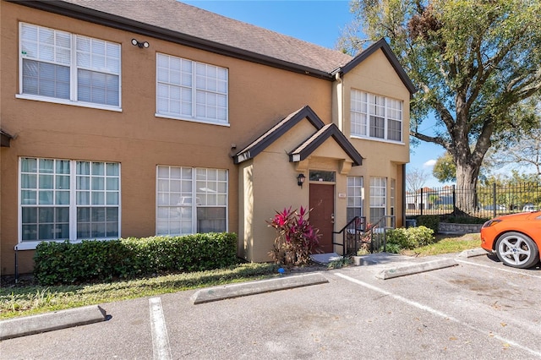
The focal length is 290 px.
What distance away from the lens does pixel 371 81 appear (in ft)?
38.5

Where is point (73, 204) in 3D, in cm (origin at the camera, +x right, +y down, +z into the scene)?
(-497, 63, 733)

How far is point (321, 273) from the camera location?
708 centimetres

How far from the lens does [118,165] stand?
310 inches

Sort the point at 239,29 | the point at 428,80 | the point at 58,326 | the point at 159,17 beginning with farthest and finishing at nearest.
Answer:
the point at 428,80
the point at 239,29
the point at 159,17
the point at 58,326

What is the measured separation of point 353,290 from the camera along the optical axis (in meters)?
5.91

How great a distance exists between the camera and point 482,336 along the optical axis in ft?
13.2

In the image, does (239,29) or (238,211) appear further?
(239,29)

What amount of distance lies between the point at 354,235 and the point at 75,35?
9.77 m

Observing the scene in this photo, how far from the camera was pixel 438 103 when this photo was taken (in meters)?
16.3

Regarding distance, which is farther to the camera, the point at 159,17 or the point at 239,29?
the point at 239,29

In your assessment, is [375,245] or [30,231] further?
[375,245]

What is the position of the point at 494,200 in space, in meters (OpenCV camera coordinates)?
(10.74, 0.99, 13.88)

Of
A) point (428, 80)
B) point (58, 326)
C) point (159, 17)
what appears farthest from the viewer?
point (428, 80)

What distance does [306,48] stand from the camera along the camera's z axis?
1294cm

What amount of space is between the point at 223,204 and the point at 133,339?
18.0 feet

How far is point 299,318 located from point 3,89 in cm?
817

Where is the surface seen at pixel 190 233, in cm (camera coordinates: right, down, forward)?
(-239, 161, 868)

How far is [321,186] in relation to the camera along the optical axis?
9688mm

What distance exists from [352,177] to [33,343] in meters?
9.97

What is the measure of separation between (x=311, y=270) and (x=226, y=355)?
4.28 metres

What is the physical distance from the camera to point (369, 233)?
1013 centimetres

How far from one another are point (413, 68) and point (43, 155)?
57.2ft
